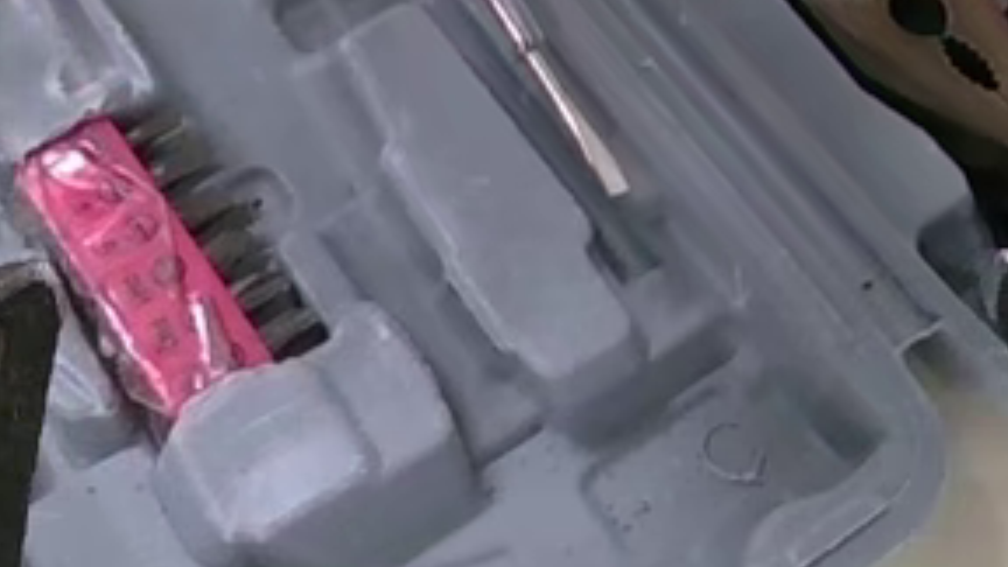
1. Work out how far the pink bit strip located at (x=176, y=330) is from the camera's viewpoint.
around 18.5 centimeters
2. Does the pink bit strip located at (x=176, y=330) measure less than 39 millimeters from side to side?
yes
